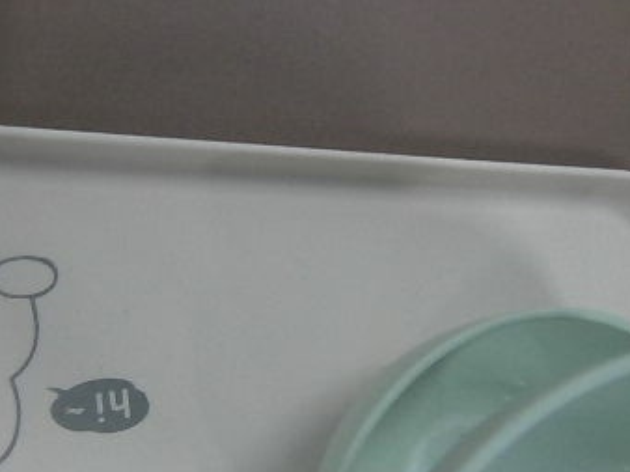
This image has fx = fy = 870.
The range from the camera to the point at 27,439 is 25cm.
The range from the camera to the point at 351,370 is 28cm.
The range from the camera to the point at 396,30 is 29cm.
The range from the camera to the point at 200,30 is 27cm.
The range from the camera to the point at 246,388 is 27cm.
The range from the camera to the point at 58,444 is 25cm.
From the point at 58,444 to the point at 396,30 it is 17cm.
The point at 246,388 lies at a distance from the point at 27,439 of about 7cm.
